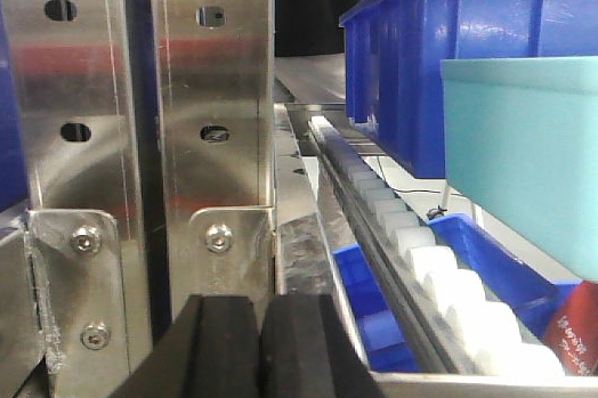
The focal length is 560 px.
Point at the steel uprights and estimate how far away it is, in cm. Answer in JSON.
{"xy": [211, 92], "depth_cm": 24.0}
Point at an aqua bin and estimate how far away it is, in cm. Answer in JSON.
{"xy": [536, 156], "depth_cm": 30.6}
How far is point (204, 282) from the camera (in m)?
0.287
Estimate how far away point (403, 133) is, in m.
0.526
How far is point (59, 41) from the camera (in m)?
0.235
